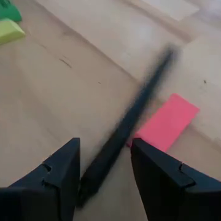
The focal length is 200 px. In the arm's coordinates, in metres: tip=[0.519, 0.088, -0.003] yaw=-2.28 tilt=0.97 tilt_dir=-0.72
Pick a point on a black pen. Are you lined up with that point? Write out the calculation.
Black pen: at (133, 116)
Where the gripper would land, going straight down: (108, 148)
Error right in the picture ≈ 0.017 m
Error up in the picture ≈ 0.023 m
Picture right, in the arm's axes = (cos(yaw), sin(yaw)) = (cos(-2.28), sin(-2.28)) = (-0.651, -0.759)
Picture up, in the arm's axes = (-sin(yaw), cos(yaw)) = (0.759, -0.651)
Move = error right × picture right + error up × picture up = 0.017 × (-0.651, -0.759) + 0.023 × (0.759, -0.651) = (0.006, -0.028) m
Target = tip + move = (0.519, 0.088) + (0.006, -0.028) = (0.525, 0.060) m
Length of the move = √(0.006² + (-0.028)²) = 0.029 m
Lined up (within 0.02 m)? 0.029 ≥ 0.02, so no
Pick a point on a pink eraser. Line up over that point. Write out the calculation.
Pink eraser: at (168, 123)
Where the gripper would land, going straight down: (108, 148)
Error right in the picture ≈ 0.037 m
Error up in the picture ≈ 0.016 m
Picture right, in the arm's axes = (cos(yaw), sin(yaw)) = (cos(-2.28), sin(-2.28)) = (-0.651, -0.759)
Picture up, in the arm's axes = (-sin(yaw), cos(yaw)) = (0.759, -0.651)
Move = error right × picture right + error up × picture up = 0.037 × (-0.651, -0.759) + 0.016 × (0.759, -0.651) = (-0.012, -0.038) m
Target = tip + move = (0.519, 0.088) + (-0.012, -0.038) = (0.507, 0.050) m
Length of the move = √((-0.012)² + (-0.038)²) = 0.040 m
Lined up already (within 0.02 m)? 0.040 ≥ 0.02, so no
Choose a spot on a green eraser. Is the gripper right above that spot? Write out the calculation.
Green eraser: at (4, 9)
Where the gripper would land, going straight down: (108, 148)
Error right in the picture ≈ -0.089 m
Error up in the picture ≈ 0.134 m
Picture right, in the arm's axes = (cos(yaw), sin(yaw)) = (cos(-2.28), sin(-2.28)) = (-0.651, -0.759)
Picture up, in the arm's axes = (-sin(yaw), cos(yaw)) = (0.759, -0.651)
Move = error right × picture right + error up × picture up = -0.089 × (-0.651, -0.759) + 0.134 × (0.759, -0.651) = (0.160, -0.020) m
Target = tip + move = (0.519, 0.088) + (0.160, -0.020) = (0.679, 0.068) m
Length of the move = √(0.160² + (-0.020)²) = 0.161 m
Lined up (within 0.02 m)? 0.161 ≥ 0.02, so no
